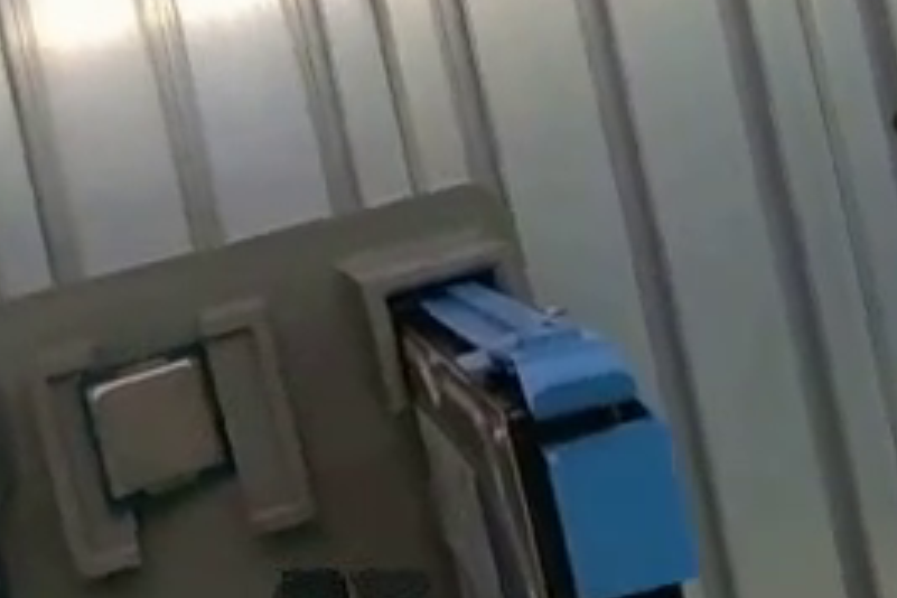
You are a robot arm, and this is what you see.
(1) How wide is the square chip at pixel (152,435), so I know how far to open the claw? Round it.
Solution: Around 3cm across.
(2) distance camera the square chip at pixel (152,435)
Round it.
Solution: 35cm or so.
